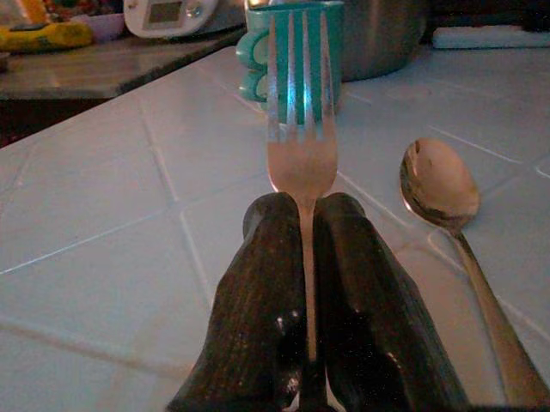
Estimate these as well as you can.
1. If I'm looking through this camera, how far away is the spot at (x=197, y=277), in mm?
158
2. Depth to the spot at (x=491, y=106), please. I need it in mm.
304
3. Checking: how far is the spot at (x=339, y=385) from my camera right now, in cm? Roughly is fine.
6
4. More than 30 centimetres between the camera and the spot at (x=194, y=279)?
no
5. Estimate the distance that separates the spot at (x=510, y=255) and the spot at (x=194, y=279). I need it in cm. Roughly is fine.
14
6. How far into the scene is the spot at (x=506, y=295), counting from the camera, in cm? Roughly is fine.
13
